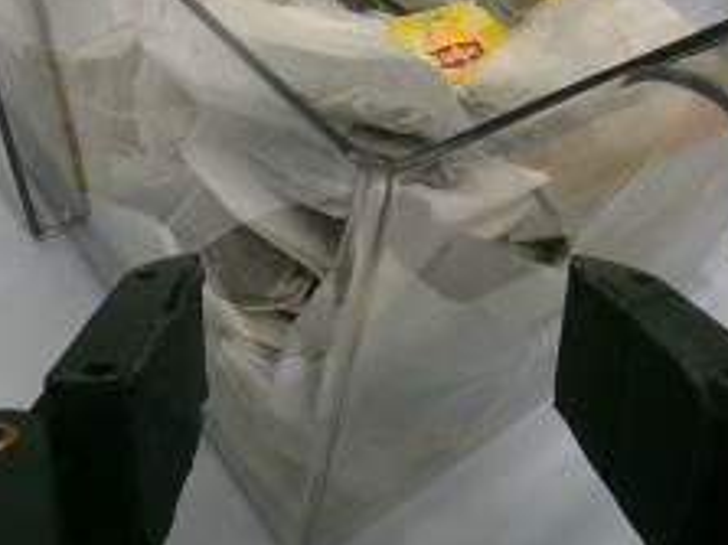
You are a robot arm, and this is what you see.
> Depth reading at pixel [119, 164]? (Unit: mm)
132 millimetres
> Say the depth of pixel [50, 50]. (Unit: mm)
131 millimetres
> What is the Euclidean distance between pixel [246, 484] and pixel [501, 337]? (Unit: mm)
66 millimetres
